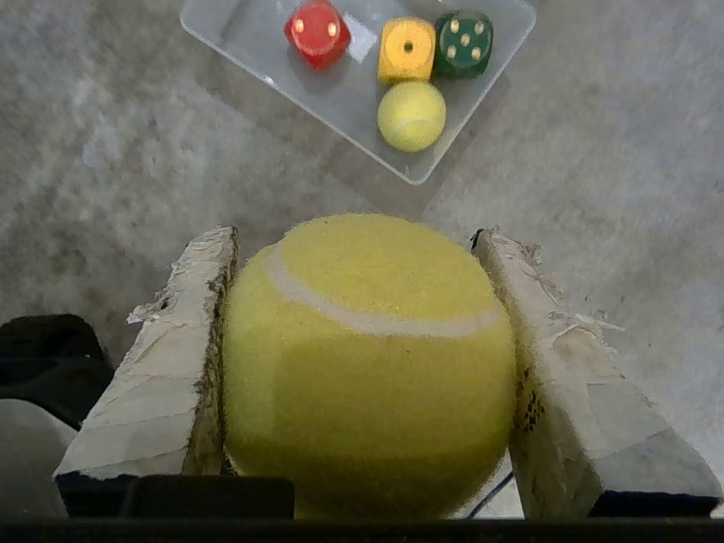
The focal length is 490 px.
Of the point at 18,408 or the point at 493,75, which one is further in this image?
the point at 493,75

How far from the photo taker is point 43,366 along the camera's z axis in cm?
34.8

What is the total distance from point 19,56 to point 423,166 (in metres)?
0.449

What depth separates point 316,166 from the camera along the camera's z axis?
0.519 meters

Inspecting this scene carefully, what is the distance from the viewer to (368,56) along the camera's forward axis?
501mm

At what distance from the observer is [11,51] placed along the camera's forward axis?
0.488m

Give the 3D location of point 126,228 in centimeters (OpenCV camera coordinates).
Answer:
(-26.7, -4.8, 52.4)

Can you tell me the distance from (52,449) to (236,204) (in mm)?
301

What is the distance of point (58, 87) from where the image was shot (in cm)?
49.5

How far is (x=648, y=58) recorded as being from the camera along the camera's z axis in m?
0.512

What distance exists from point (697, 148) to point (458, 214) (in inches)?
9.91

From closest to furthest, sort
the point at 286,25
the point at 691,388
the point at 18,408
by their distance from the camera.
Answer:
1. the point at 18,408
2. the point at 286,25
3. the point at 691,388

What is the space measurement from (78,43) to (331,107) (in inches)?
11.04

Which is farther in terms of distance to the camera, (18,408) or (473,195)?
(473,195)

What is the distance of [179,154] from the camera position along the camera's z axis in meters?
0.512

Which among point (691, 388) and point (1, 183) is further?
point (691, 388)

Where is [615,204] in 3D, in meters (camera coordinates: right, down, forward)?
(0.265, -0.070, 0.536)

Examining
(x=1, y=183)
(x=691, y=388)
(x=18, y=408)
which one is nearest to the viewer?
(x=18, y=408)

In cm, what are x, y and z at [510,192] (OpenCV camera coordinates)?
(15.5, -8.3, 52.8)

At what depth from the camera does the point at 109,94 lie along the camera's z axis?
0.499 metres

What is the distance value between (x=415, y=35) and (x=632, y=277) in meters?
0.345

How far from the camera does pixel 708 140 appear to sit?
53.1cm

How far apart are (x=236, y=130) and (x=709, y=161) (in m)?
0.495
